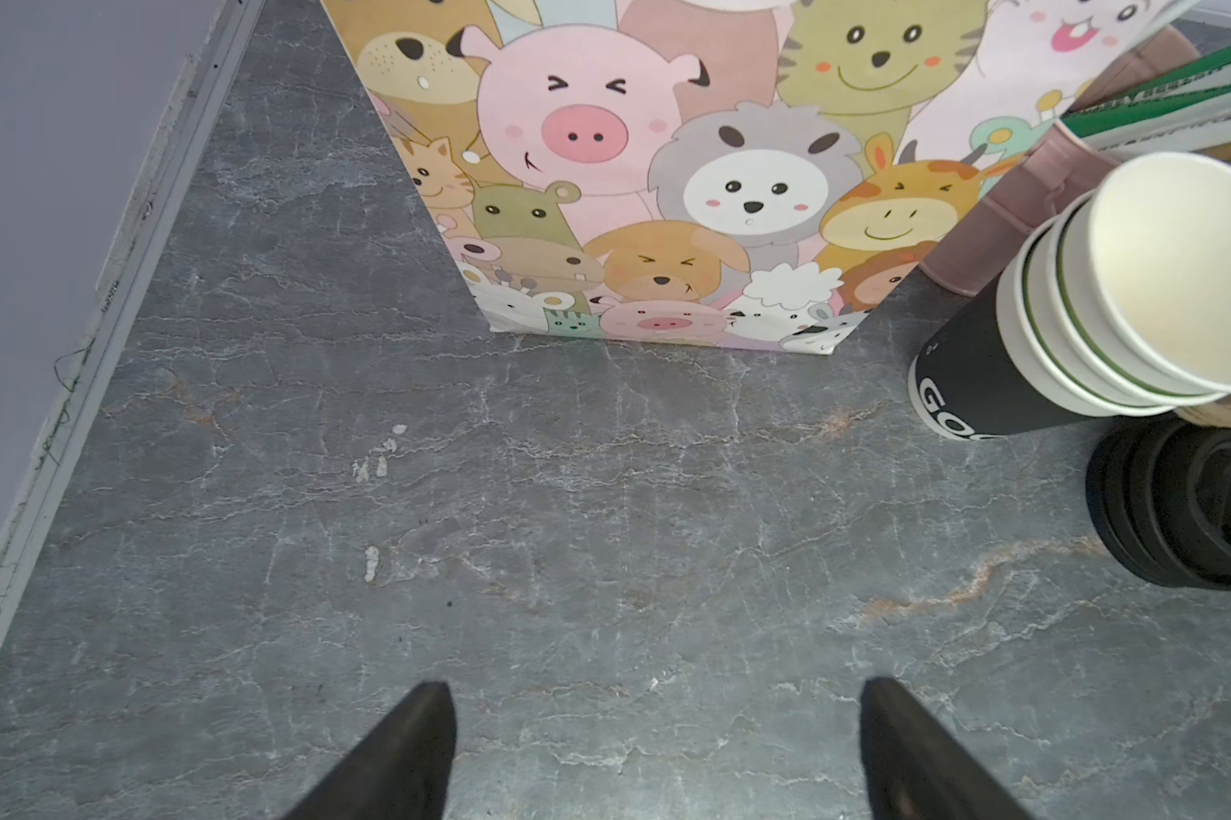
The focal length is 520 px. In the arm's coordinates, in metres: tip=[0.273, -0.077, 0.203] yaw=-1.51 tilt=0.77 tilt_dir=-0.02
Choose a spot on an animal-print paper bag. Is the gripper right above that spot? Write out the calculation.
Animal-print paper bag: at (660, 160)
Where the gripper would land: (610, 633)
Error right in the image ~ 0.009 m
Error up in the image ~ 0.149 m
Image right, in the arm's axes = (cos(yaw), sin(yaw)) = (cos(-1.51), sin(-1.51)) = (0.061, -0.998)
Image up, in the arm's axes = (-sin(yaw), cos(yaw)) = (0.998, 0.061)
Move = error right * image right + error up * image up = 0.009 * (0.061, -0.998) + 0.149 * (0.998, 0.061) = (0.149, 0.000) m
Target = tip + move = (0.273, -0.077) + (0.149, 0.000) = (0.422, -0.077) m
Length of the move = sqrt(0.149**2 + 0.000**2) = 0.149 m
Lined up (within 0.02 m)? 0.149 >= 0.02, so no
